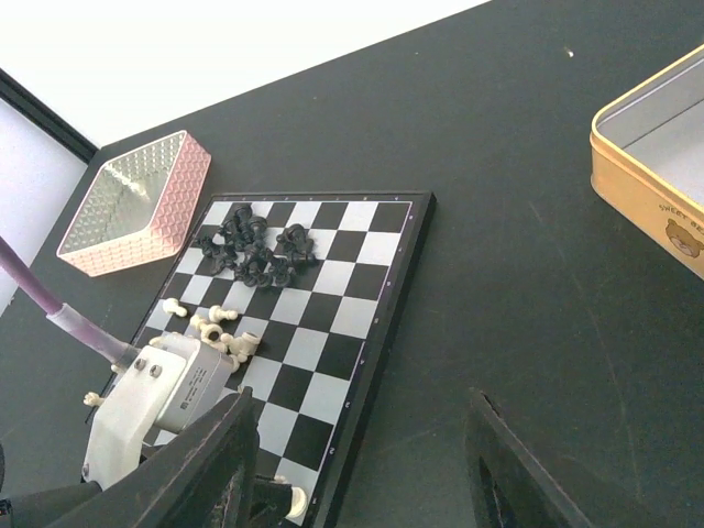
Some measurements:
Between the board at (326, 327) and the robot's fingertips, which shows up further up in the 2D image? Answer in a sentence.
In the 2D image, the board at (326, 327) appears further up.
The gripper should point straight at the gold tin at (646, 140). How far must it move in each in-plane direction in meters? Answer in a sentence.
I'd say 0.214 metres right and 0.017 metres up.
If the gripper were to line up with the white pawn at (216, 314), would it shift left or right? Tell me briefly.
Hmm, left.
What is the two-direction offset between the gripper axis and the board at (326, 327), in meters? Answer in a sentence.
In the end effector's frame, pointing the fingers straight at the board at (326, 327) calls for a shift of 0.024 metres left and 0.121 metres down.
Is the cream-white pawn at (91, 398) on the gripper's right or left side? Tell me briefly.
Going by the photo, left.
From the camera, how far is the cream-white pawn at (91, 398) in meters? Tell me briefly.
Approximately 0.381 metres.
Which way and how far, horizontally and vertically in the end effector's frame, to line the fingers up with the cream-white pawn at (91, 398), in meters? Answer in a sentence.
Move the gripper 0.235 metres left and 0.202 metres down.
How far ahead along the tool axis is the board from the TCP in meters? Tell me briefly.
About 0.213 metres along the axis.
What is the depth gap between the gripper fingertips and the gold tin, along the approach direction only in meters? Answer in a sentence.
The gold tin is 0.257 metres ahead.
